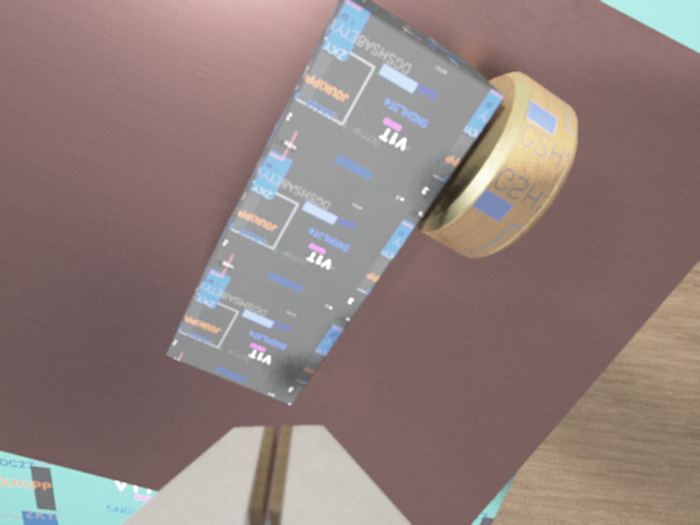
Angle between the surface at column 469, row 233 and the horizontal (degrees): 32
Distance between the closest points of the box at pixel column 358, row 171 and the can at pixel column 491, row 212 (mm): 9
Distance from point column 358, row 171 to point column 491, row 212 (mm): 59
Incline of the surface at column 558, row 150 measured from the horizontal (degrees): 39
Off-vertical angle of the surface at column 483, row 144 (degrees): 0
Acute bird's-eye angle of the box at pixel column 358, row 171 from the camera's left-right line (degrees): 61
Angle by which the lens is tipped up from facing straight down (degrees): 30
